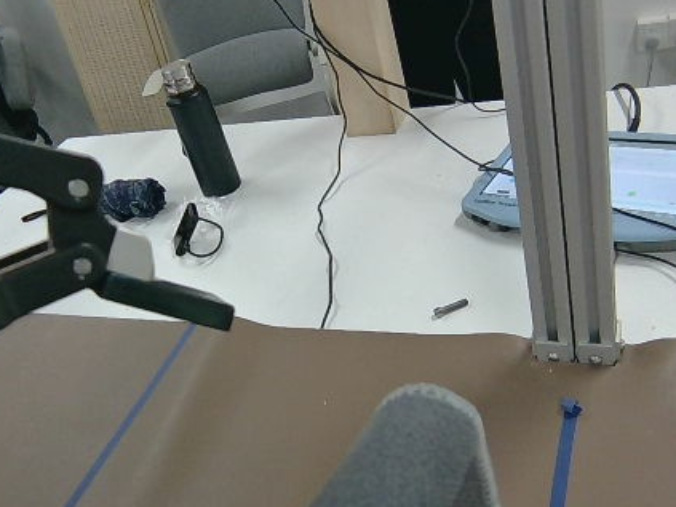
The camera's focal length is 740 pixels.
Operator: Tell me how far into the scene the point at x=491, y=171 sits, measured from the camera.
Robot: 1054 mm
Operator: I need to know which is nearer the camera, the point at x=298, y=506 or the office chair at x=240, y=32.
Robot: the point at x=298, y=506
Operator: In terms of depth, which comes first from the camera: the point at x=457, y=490 or the point at x=438, y=255?
Robot: the point at x=457, y=490
Operator: Camera distance of the point at x=95, y=187?
Robot: 246 mm
